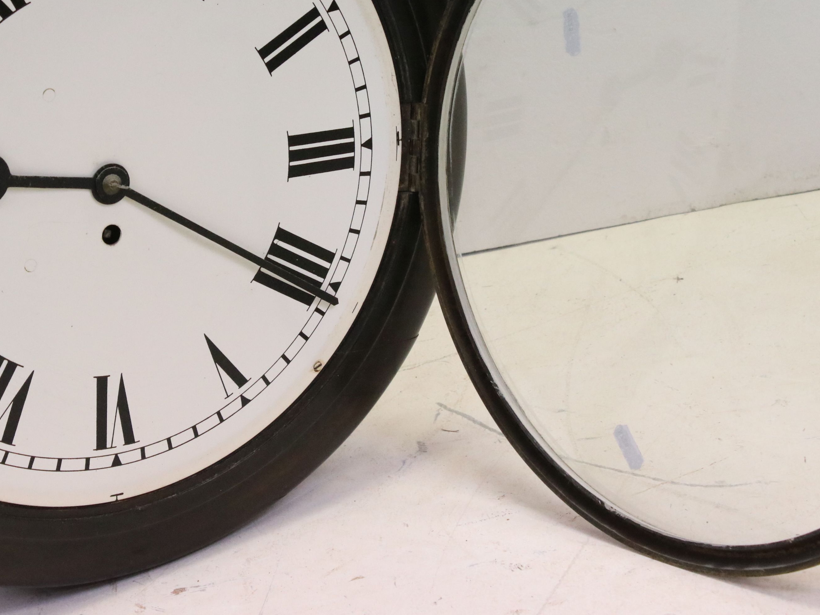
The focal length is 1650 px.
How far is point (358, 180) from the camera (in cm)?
79.0
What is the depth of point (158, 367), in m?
0.754
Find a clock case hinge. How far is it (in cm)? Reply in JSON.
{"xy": [411, 146], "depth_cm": 79.6}
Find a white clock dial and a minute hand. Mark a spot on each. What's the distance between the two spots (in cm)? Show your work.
White clock dial: pixel (75, 93), depth ~ 71.8 cm
Minute hand: pixel (233, 247), depth ~ 76.6 cm
Gap in the image plane ~ 9.7 cm
Depth gap = 76.6 - 71.8 = 4.8 cm
Total distance = sqrt(gap in the image plane**2 + depth gap**2) = sqrt(9.7**2 + 4.8**2) = 10.8 cm
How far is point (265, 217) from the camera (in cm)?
77.4
